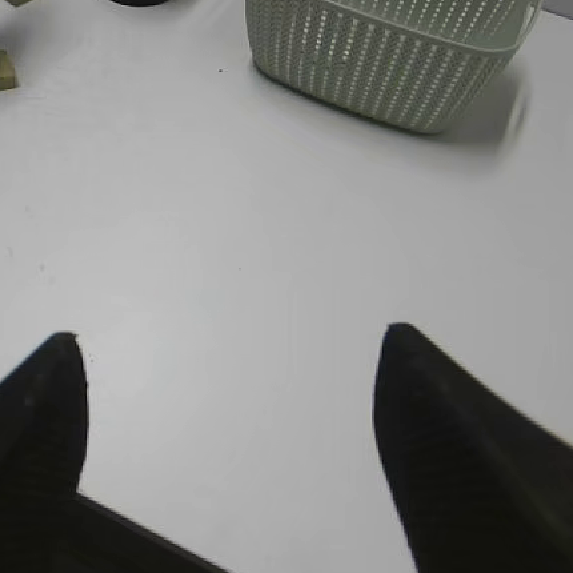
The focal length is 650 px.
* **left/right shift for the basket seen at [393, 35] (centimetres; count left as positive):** -11
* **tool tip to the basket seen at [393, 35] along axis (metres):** 0.35
